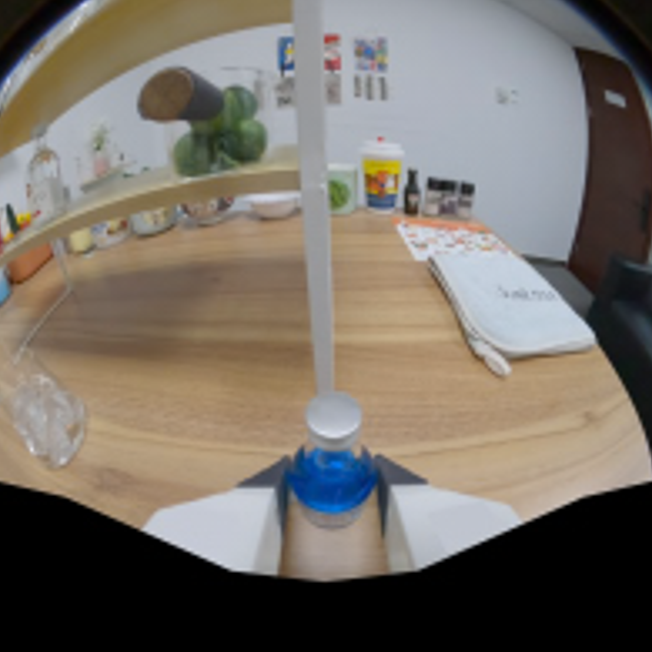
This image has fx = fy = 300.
the thin white rod at (x=315, y=195) z-depth	12 cm
the white cloth at (x=516, y=302) → the pale round cap at (x=332, y=422) length	29 cm
which nearer point (x=449, y=473) or the wooden shelf at (x=135, y=202)	the wooden shelf at (x=135, y=202)
larger camera distance the printed card at (x=443, y=239) or the wooden table at (x=235, y=346)	the printed card
distance from camera to the pale round cap at (x=332, y=422)	9 cm
camera-to-point (x=342, y=158) distance	168 cm
the yellow-lidded jar at (x=382, y=175) camera distance	50 cm
